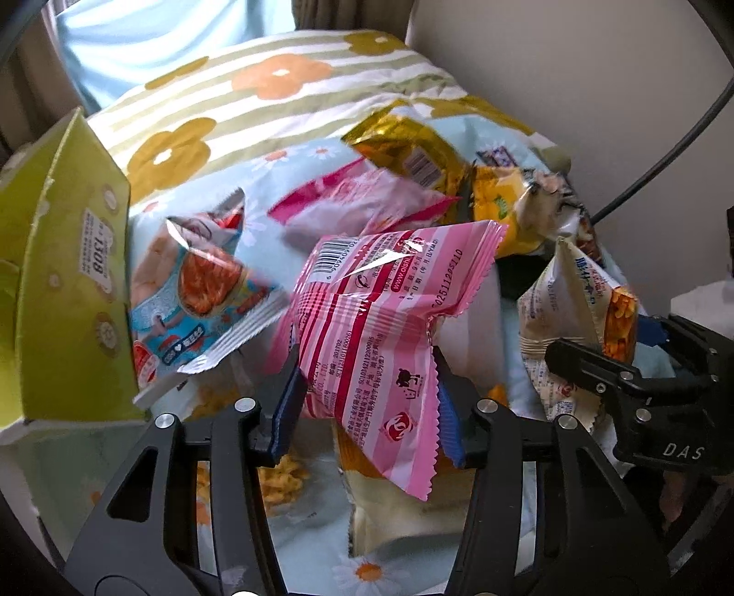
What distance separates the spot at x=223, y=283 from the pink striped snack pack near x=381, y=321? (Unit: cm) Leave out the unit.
8.0
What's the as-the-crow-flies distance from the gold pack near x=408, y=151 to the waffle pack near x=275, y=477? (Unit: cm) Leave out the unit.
24.0
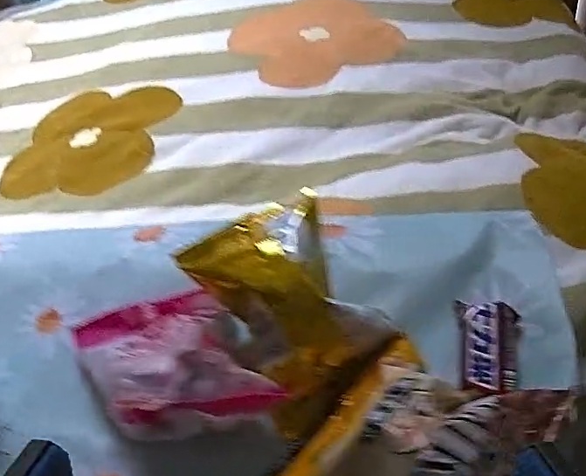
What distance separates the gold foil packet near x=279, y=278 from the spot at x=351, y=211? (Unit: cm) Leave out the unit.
28.4
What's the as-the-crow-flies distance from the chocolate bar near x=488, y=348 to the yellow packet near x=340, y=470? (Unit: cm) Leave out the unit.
10.9
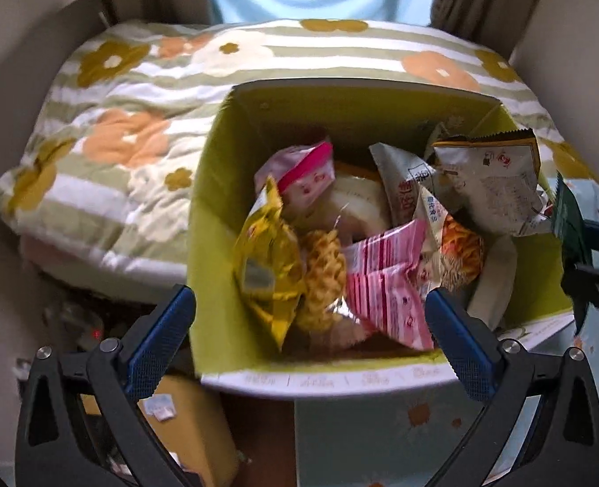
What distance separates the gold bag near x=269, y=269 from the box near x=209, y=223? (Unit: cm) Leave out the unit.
5.8
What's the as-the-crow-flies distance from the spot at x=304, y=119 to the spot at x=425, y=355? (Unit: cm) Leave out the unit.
24.9
